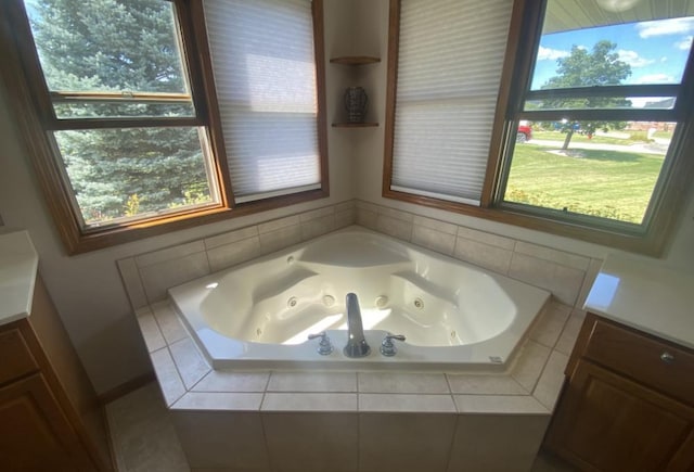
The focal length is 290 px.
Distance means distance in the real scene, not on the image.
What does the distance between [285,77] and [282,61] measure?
9 cm

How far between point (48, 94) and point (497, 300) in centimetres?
231

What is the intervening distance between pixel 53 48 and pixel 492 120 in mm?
2083

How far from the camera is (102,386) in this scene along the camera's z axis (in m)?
1.59

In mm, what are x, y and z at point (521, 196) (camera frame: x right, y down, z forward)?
(1010, -227, 1702)

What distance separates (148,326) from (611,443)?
80.1 inches

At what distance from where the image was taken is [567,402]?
1.14 meters

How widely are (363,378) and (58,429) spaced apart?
109 centimetres

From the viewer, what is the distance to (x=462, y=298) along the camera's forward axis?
6.10 ft

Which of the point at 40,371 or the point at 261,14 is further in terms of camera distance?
the point at 261,14

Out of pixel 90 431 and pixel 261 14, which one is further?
pixel 261 14

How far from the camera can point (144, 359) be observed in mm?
1699

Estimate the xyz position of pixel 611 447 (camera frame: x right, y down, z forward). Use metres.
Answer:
(0.99, 0.79, 1.10)

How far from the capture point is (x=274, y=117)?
1.94 m

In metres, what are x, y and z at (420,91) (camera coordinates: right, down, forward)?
(0.49, -0.96, 1.95)

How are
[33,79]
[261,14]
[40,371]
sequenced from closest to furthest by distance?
[40,371]
[33,79]
[261,14]

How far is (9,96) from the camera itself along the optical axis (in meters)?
1.11

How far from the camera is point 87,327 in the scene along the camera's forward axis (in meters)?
1.47

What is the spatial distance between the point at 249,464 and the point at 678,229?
2022 mm

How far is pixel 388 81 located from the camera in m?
2.06

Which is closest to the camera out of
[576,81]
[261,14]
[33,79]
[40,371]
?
[40,371]

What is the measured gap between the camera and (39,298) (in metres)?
1.16

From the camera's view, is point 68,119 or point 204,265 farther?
point 204,265
